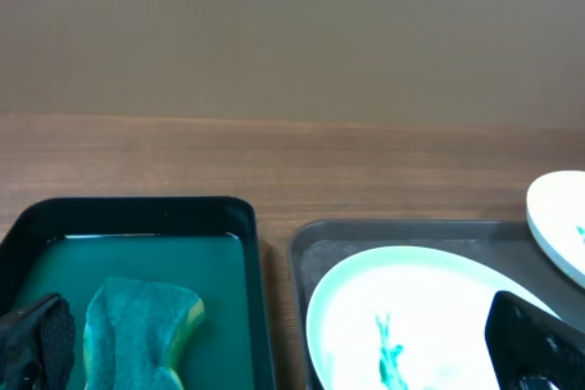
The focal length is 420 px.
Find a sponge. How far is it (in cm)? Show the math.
Pixel: (144, 314)
Edge pixels: (85, 337), (186, 340)
Apparent size = sqrt((186 - 85)**2 + (340 - 337)**2) = 101 px
Real size ~ 6.0 cm
Distance = focal length * real size / apparent size = 420 * 6.0 / 101 = 25.0 cm
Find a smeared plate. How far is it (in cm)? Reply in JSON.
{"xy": [403, 296], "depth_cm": 32.7}
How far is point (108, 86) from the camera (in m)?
0.579
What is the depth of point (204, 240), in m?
0.369
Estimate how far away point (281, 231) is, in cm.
39.9
